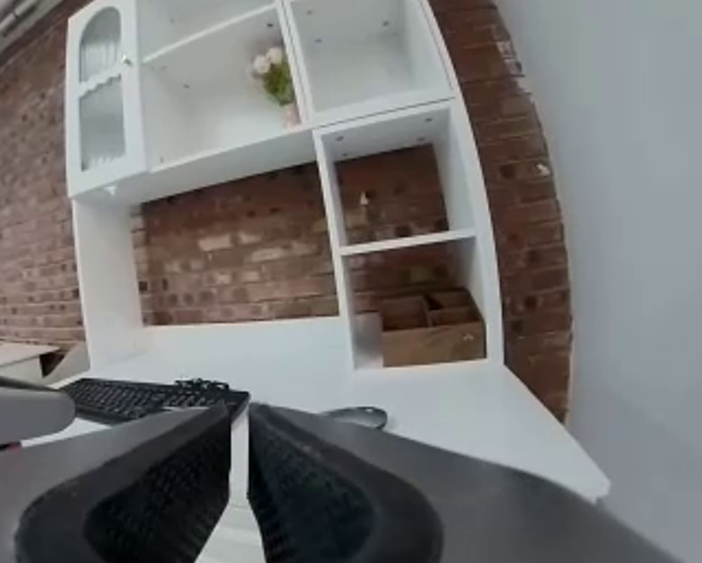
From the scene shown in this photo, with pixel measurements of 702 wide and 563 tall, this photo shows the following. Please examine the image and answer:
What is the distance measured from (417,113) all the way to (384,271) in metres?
0.452

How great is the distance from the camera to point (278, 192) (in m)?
0.964

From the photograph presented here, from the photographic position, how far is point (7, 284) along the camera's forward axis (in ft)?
3.594

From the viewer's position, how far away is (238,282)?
100.1 cm

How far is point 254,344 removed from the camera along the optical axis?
93.2 centimetres

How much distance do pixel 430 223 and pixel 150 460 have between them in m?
0.944

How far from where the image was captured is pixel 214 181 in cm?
86.4

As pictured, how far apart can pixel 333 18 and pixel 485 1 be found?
54.5cm

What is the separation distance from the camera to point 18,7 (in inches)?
30.58

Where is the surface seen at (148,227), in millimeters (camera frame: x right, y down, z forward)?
(-700, -184, 1003)

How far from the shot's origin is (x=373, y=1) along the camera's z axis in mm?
673

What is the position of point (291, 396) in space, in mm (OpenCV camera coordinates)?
(-100, 212, 596)

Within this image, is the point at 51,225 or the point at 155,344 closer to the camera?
the point at 155,344

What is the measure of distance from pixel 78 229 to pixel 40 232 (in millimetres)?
730

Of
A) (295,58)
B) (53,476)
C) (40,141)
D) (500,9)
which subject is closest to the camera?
(53,476)

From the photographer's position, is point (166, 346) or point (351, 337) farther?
point (166, 346)

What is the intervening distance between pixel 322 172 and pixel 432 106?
9.92 inches

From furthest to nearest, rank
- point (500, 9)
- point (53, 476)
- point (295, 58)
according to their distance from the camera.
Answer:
point (500, 9), point (295, 58), point (53, 476)

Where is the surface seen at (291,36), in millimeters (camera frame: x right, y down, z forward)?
(-96, -538, 617)

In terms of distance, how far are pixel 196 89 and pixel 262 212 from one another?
0.452 metres

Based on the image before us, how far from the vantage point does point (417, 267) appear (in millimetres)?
957

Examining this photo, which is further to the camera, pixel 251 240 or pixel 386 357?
pixel 251 240

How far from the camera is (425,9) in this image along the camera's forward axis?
0.598 meters
